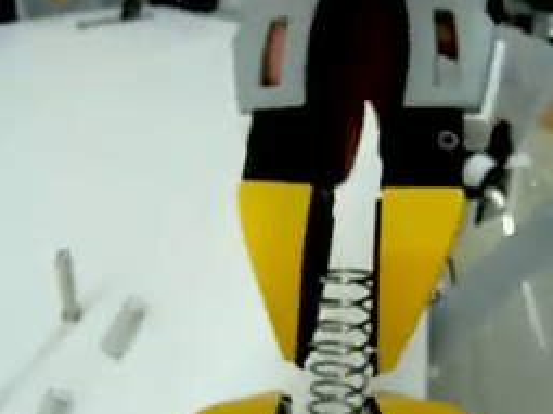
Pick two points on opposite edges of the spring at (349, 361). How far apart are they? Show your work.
Actual size: about 1.7 cm
Edges: (306, 361), (374, 361)
Apparent size = 374 - 306 = 68 px
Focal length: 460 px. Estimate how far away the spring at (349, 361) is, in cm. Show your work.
Depth = focal length * actual size / apparent size = 460 * 1.7 / 68 = 11.5 cm
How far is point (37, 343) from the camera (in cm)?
26.0
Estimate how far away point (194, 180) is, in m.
0.52
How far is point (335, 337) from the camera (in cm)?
11.2
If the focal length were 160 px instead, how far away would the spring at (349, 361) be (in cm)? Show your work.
Depth = focal length * actual size / apparent size = 160 * 1.7 / 68 = 4.0 cm
